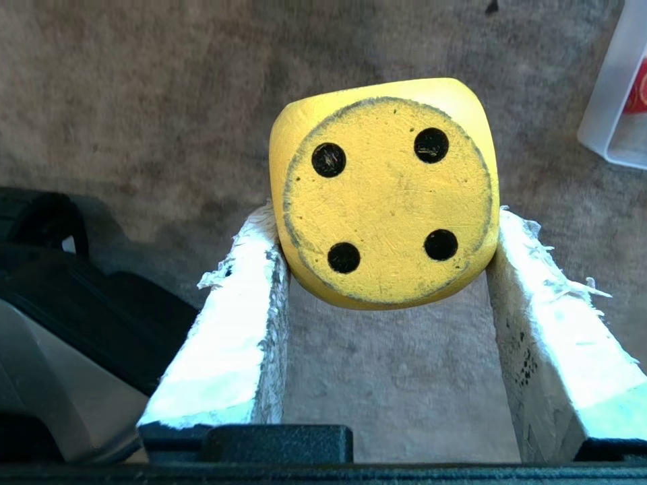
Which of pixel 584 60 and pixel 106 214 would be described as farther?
pixel 106 214

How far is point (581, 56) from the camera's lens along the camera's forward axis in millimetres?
434

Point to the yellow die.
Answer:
(383,192)

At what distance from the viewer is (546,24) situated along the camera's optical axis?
0.43m

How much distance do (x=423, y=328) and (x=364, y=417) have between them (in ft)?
0.53

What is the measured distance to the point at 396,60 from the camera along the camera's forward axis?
44.8 cm

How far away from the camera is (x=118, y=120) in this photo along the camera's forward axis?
1.604 feet

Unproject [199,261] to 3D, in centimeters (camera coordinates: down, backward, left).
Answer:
(2.3, -53.9, 15.1)

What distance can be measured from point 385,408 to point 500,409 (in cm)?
16.1

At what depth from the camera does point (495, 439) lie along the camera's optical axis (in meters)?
0.61

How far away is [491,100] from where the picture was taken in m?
0.45

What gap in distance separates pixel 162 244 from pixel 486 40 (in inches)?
16.89

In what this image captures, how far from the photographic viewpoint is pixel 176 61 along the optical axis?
464 millimetres

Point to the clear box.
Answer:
(604, 102)

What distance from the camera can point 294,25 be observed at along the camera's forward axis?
1.458 feet

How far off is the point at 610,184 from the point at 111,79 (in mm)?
564

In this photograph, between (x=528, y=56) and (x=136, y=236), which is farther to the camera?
(x=136, y=236)

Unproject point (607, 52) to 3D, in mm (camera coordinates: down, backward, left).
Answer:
(-196, -426, -292)
